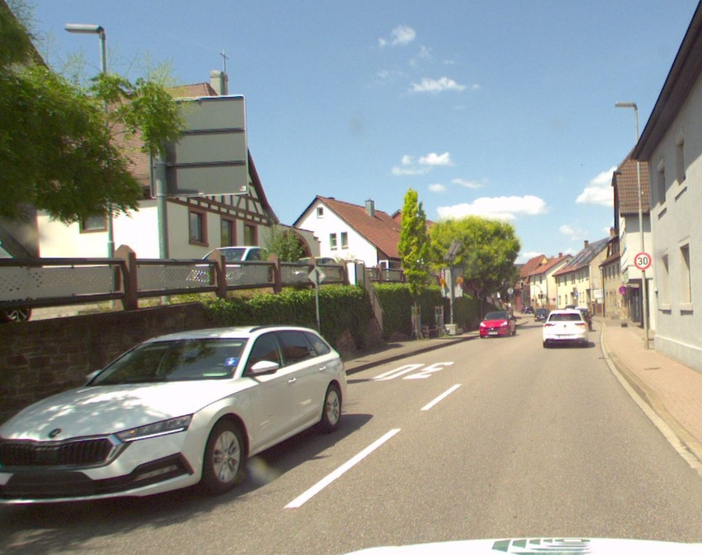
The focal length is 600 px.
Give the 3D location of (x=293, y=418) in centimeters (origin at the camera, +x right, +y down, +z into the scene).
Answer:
(-57, 157, 723)

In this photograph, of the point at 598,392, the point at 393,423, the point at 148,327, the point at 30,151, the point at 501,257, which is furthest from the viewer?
the point at 501,257

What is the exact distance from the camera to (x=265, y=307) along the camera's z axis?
15.9 meters

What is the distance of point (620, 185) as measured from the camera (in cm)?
3404

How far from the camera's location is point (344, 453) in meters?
6.96

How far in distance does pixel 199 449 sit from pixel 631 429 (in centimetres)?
487

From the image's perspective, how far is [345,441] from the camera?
7.63 m

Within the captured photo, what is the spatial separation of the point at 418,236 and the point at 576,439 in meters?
25.6

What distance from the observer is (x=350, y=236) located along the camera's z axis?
5125cm

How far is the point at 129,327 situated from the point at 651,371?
31.9ft

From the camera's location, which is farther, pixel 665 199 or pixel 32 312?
pixel 665 199

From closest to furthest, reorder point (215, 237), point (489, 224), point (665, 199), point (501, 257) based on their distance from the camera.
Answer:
point (665, 199) → point (215, 237) → point (501, 257) → point (489, 224)

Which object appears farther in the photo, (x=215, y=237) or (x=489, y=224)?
(x=489, y=224)

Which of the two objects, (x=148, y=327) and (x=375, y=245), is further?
(x=375, y=245)

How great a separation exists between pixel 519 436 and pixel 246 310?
908 centimetres

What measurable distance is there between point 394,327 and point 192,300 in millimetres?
16659

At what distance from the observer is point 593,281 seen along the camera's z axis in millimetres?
71814

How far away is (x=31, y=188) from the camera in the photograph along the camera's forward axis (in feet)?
26.4

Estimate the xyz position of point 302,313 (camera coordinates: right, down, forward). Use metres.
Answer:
(-1.17, 1.03, 18.12)

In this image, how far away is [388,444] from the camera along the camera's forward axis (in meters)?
7.10

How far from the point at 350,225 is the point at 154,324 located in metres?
39.4

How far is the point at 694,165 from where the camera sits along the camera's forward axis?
35.4 feet

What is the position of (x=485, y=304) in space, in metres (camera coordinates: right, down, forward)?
(11.03, 2.08, 48.56)
